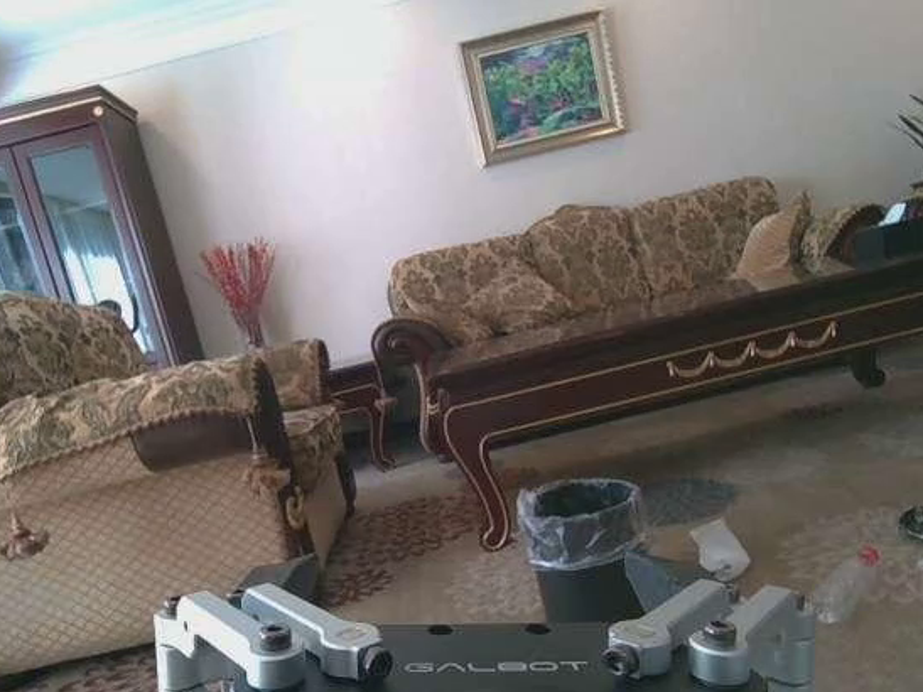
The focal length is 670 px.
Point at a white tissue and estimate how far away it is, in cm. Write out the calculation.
Pixel: (724, 556)
Edge pixels: (702, 527), (736, 577)
Apparent size = sqrt((736 - 702)^2 + (577 - 527)^2) = 60 px
Real size ≈ 11.7 cm
Distance = focal length * real size / apparent size = 670 * 11.7 / 60 = 130.6 cm
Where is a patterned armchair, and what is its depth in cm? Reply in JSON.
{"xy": [78, 488], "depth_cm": 142.4}
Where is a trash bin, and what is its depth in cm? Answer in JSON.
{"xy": [581, 524], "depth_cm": 112.2}
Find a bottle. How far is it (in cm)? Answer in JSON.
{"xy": [836, 598], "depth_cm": 107.4}
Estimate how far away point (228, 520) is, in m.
1.533
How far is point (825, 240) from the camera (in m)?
2.782
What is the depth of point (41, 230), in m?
3.185
